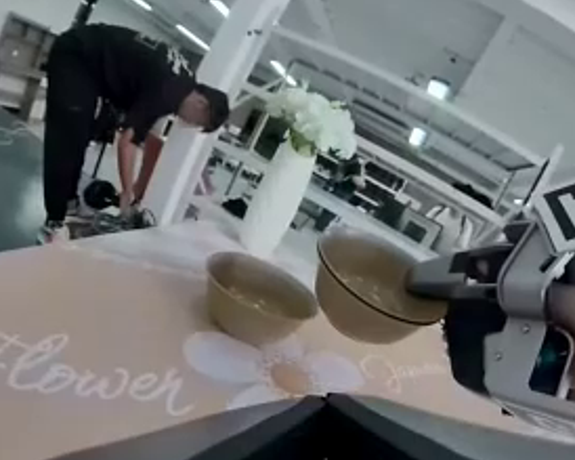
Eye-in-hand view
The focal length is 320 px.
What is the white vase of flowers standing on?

The table

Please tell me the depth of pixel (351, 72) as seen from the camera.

roughly 2088 mm

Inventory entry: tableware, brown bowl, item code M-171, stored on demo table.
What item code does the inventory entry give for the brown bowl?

M-171

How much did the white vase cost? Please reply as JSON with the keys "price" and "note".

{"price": null, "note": "The photo doesn't show what the vase cost, so I can't tell."}

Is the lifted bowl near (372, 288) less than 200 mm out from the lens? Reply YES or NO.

NO

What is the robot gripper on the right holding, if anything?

A brownish bowl

